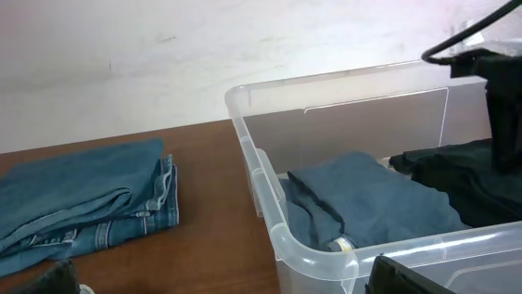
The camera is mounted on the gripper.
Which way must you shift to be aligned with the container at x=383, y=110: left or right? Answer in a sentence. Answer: To center on the container, the arm must translate right.
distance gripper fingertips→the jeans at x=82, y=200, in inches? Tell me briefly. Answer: Distance from the fingertips to the jeans at x=82, y=200: 11.1 inches.
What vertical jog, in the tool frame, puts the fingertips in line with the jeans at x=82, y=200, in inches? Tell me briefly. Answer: Shift 4.1 inches down.
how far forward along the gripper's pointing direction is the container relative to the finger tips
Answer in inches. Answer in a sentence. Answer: Counting only the direction the gripper points, the container is ahead of the jaw tips by 12.5 inches.
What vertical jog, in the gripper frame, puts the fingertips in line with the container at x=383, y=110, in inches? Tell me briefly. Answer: It's 1.3 inches down.
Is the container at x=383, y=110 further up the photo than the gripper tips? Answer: Yes.
